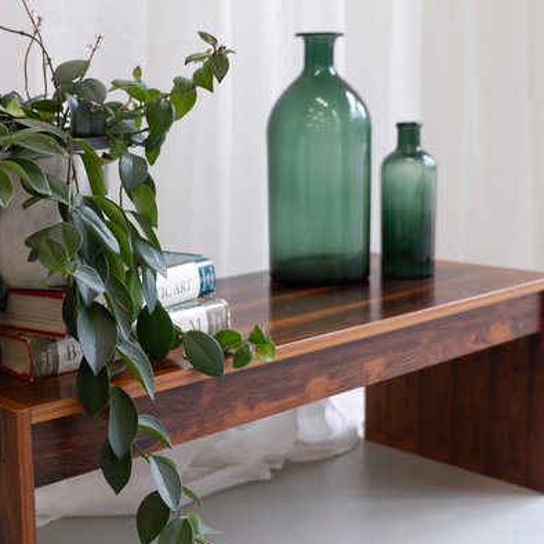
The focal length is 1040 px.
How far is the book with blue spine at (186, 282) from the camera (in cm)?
144.5
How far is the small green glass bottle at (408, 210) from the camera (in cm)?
190.8
